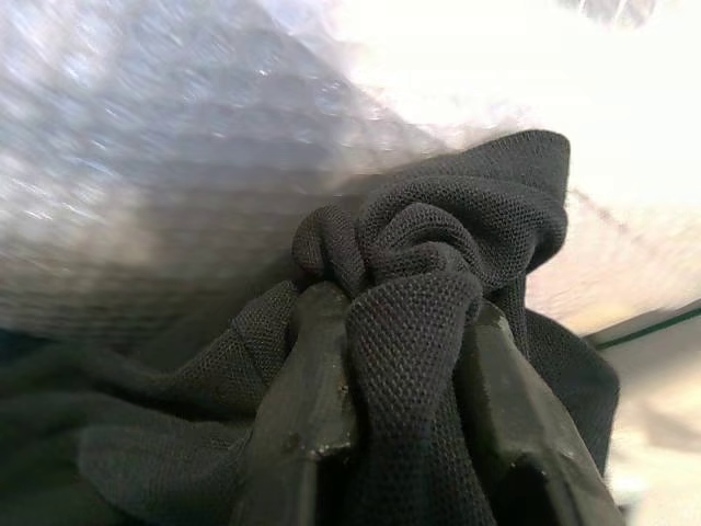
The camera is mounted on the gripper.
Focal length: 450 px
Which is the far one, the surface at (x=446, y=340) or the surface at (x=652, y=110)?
The surface at (x=652, y=110) is further.

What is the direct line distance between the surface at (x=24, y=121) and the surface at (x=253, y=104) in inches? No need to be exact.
About 2 inches apart.

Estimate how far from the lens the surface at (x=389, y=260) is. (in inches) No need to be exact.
It's 3 inches away.

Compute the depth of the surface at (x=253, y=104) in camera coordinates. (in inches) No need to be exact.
Looks like 4 inches.

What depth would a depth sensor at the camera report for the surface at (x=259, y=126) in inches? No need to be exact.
The depth is 4 inches.

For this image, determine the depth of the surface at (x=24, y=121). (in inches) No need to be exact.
Roughly 4 inches from the viewpoint.

